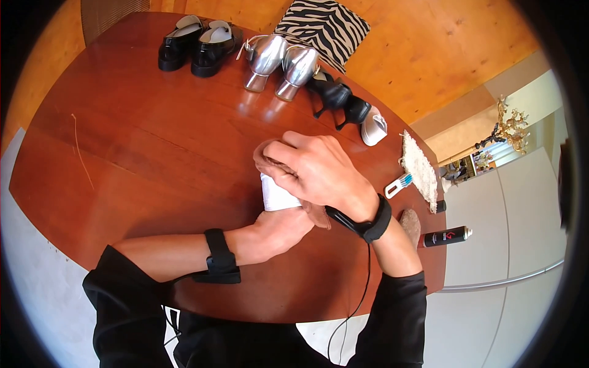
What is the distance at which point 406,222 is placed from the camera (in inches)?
18.09

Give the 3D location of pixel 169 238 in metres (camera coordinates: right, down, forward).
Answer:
(-0.139, 0.063, 0.188)

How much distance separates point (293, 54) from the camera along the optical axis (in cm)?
32.9

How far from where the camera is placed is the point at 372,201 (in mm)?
201

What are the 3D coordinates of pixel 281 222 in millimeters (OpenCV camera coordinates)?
(-6, 46, 235)

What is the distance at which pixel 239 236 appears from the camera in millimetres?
218

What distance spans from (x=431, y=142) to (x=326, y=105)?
4.877ft

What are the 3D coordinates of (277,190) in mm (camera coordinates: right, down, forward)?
(-11, 6, 245)

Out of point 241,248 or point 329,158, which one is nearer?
point 329,158

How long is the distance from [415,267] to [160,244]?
353 millimetres

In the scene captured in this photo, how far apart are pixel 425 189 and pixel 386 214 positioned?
599 mm

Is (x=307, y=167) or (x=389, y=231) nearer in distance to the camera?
(x=307, y=167)

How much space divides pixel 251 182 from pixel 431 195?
0.741 metres

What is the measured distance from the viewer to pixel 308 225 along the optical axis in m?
0.250

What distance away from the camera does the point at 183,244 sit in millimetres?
188

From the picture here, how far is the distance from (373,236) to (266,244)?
13.0 centimetres

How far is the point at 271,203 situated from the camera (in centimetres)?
24.7

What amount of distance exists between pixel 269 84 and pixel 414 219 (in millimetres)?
563

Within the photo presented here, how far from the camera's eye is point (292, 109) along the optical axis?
430 millimetres

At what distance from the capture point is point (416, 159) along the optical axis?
62.3 cm
